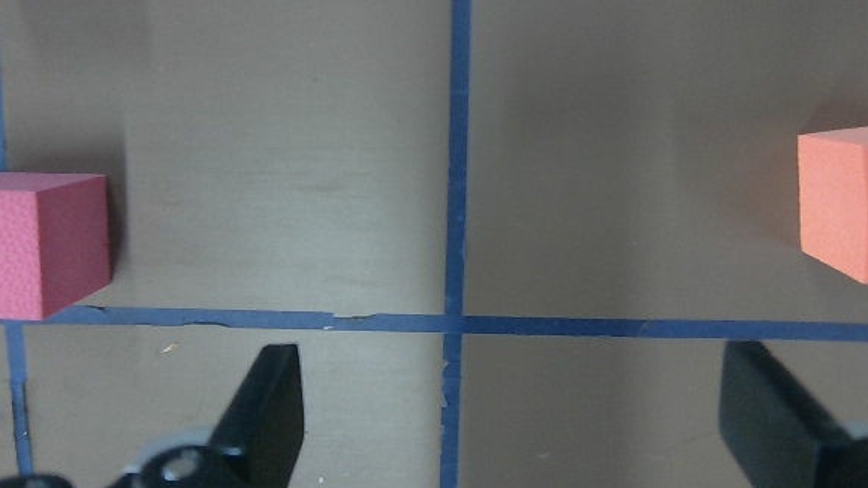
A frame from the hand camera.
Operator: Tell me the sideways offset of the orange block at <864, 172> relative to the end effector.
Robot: right by 0.155 m
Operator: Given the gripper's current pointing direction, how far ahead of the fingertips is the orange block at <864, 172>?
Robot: about 0.143 m
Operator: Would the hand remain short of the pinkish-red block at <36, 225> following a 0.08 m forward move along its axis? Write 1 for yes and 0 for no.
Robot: 1
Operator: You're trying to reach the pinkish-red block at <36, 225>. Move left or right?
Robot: left
